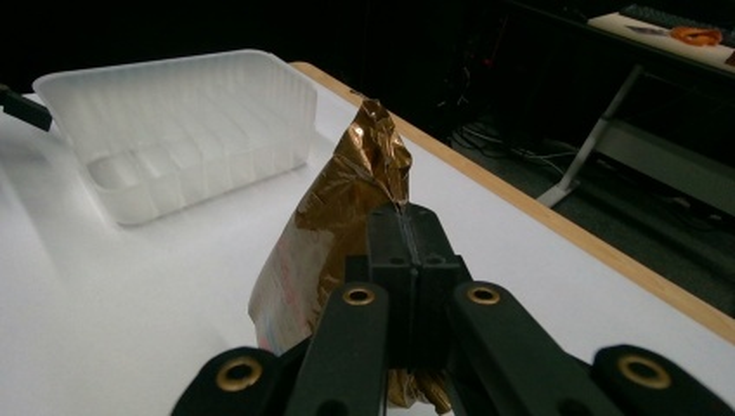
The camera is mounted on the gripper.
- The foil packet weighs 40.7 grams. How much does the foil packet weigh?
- 40.7 grams
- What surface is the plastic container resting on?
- It is resting on a white tabletop with a wood-coloured edge.
- Range to the point at (467, 96)? Reply in plain English.
- It's about 208.4 cm away.
- Which is closer to where the photo was taken from, the bag seen at (347, 217) or the point at (165, 54)? Reply in plain English.
- It looks like the bag seen at (347, 217) is nearer.
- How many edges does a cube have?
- A cube has twelve edges.
- What is the depth value of the point at (40, 377)? Reply in plain English.
- 24.5 cm.
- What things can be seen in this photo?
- A foil packet held by a dark gripper, a translucent plastic container, a table, and orange-handled scissors in the background.
- Estimate the distance between the camera and the point at (120, 221). Reply in plain English.
- That's 33.7 cm.
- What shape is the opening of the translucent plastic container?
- A rectangle with rounded corners
